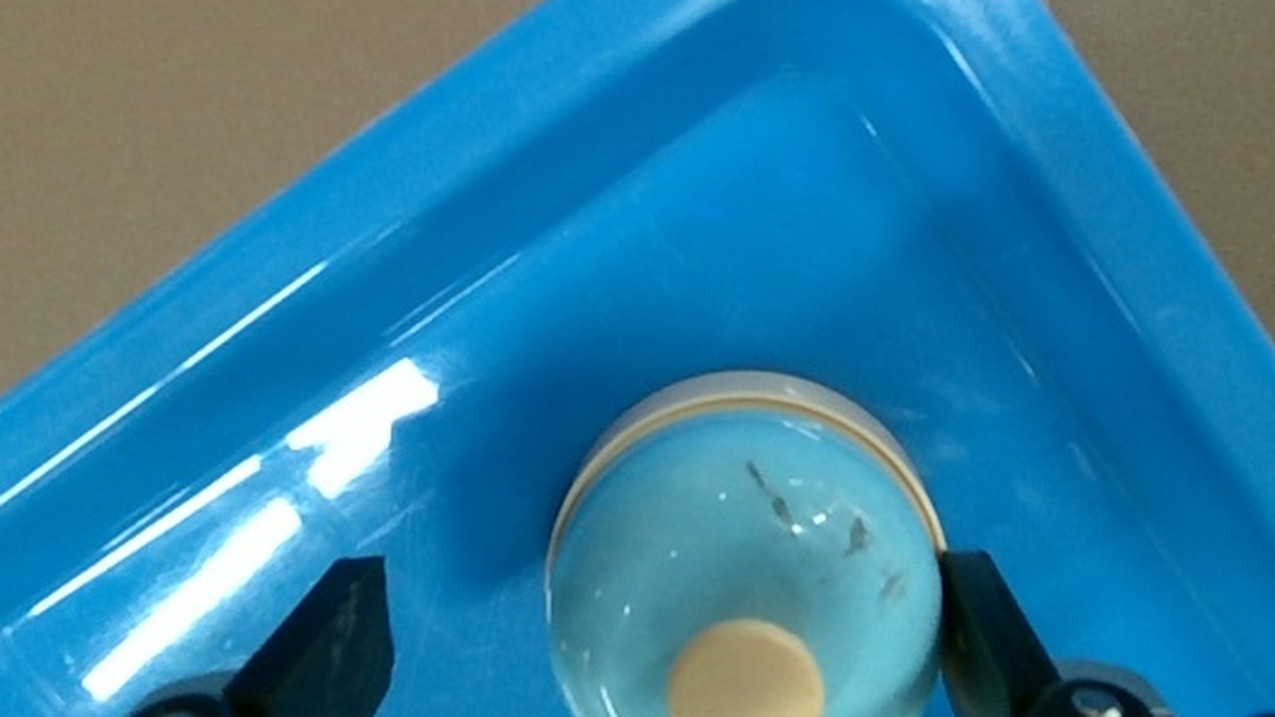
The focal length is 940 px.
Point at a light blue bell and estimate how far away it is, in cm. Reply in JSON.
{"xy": [744, 603], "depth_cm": 11.7}
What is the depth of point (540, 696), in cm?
16.3
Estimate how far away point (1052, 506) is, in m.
0.157
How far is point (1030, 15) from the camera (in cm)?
12.5
